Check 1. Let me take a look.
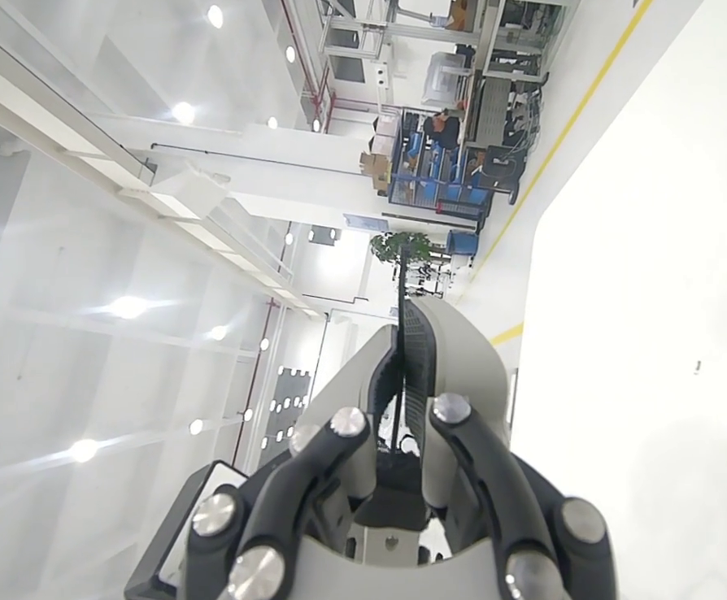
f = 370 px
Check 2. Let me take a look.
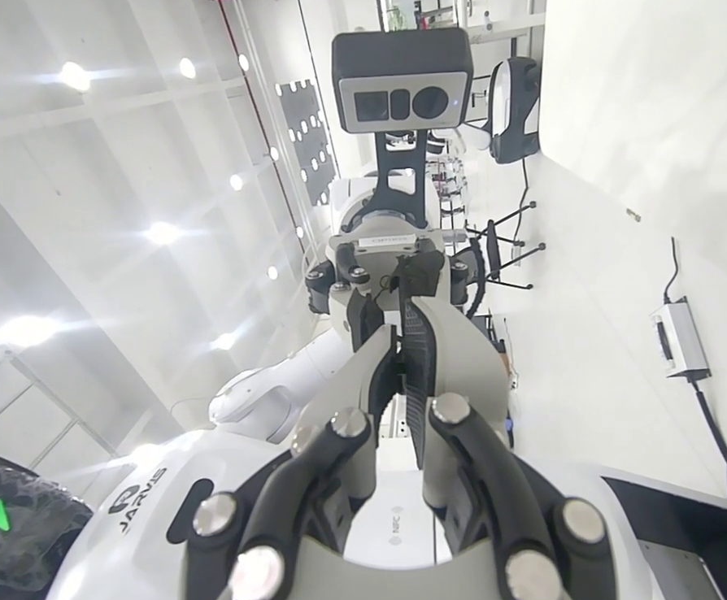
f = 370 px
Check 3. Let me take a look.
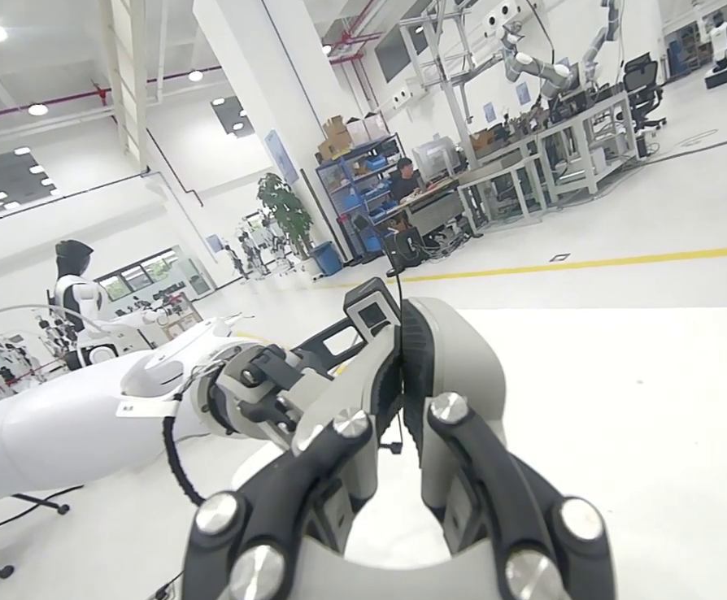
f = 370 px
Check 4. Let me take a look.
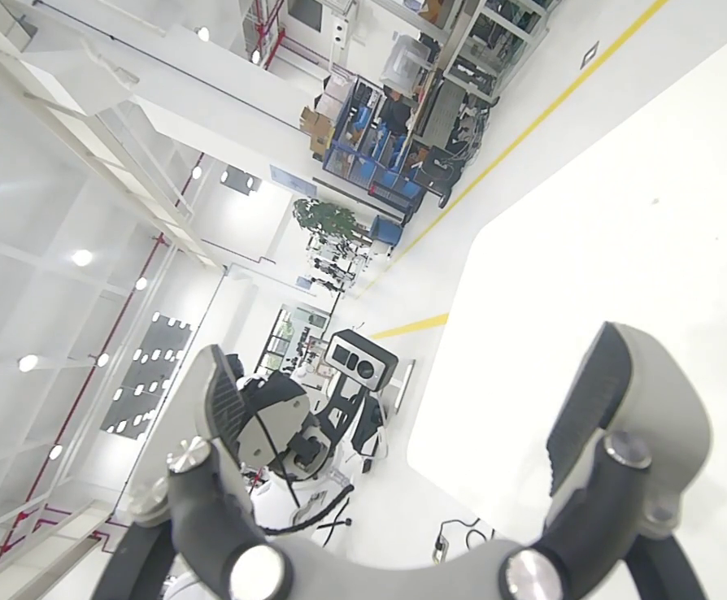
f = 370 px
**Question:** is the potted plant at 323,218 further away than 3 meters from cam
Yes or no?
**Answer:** Yes.

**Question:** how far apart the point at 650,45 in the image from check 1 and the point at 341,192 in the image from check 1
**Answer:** 4.72 meters.

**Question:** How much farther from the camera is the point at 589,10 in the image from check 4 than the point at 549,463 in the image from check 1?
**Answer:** 1.97 meters.

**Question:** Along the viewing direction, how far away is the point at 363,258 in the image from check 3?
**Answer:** 5.73 meters.

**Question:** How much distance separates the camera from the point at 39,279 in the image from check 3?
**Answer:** 6.62 meters.

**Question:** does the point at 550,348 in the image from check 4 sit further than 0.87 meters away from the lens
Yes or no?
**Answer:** No.

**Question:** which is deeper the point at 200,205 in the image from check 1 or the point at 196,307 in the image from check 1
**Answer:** The point at 196,307 in the image from check 1.

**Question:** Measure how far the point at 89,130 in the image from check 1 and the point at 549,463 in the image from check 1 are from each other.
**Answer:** 6.37 meters.

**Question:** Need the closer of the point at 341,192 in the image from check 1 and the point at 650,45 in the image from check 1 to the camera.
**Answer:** The point at 650,45 in the image from check 1.

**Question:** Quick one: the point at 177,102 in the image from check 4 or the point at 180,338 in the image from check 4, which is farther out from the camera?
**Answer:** The point at 180,338 in the image from check 4.

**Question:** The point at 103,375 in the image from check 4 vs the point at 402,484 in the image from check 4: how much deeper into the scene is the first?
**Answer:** 5.35 meters.

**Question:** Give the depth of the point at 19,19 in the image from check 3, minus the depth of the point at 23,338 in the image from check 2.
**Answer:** 1.08 meters.

